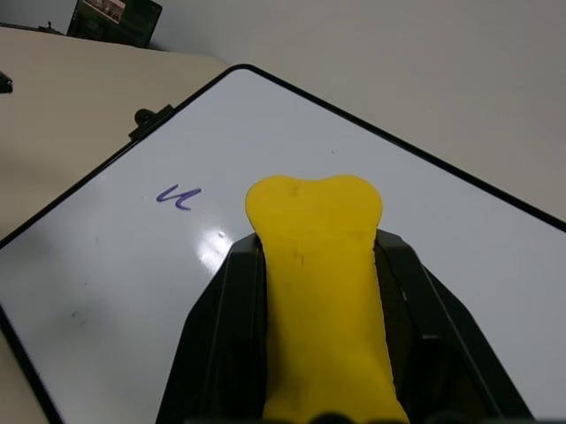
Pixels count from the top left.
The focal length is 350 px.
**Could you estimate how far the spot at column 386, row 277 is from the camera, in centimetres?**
That's 8.0cm.

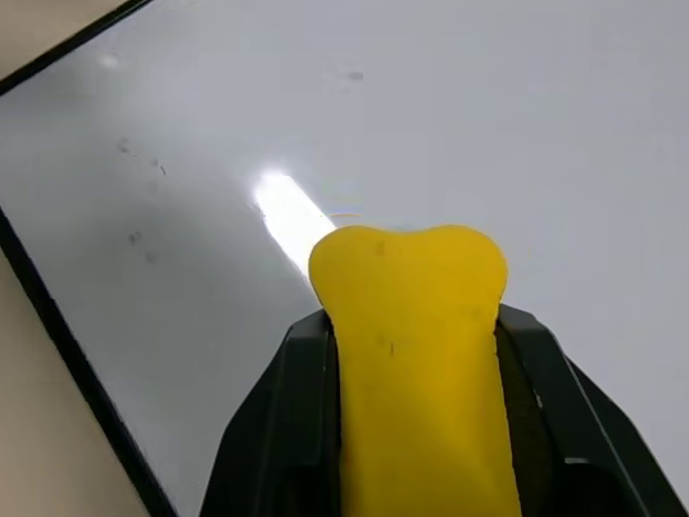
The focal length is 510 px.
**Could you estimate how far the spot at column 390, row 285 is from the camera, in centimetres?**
That's 8.9cm.

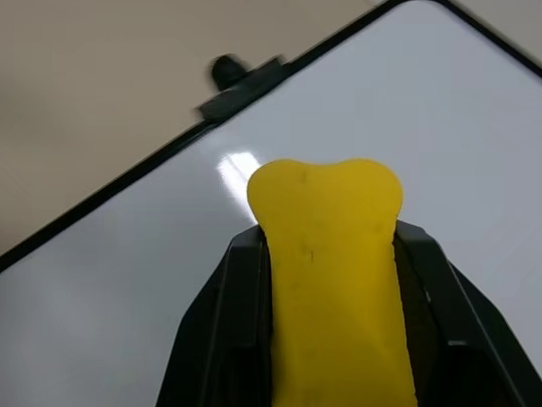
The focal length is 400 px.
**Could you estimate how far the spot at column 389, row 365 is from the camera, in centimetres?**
That's 7.4cm.

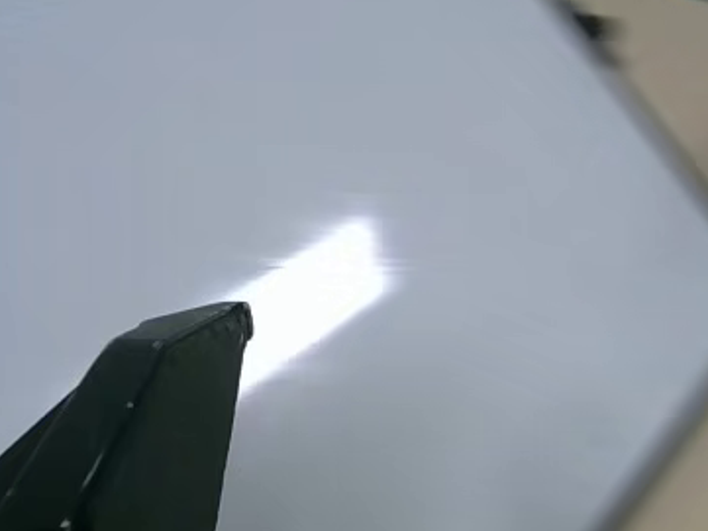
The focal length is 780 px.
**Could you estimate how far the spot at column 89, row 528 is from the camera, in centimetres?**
That's 6.3cm.

